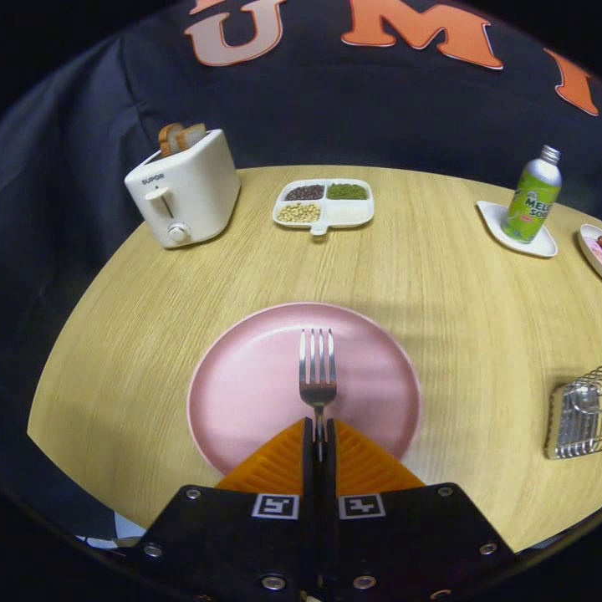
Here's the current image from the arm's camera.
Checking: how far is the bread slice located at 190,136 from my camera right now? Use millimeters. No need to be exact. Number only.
285

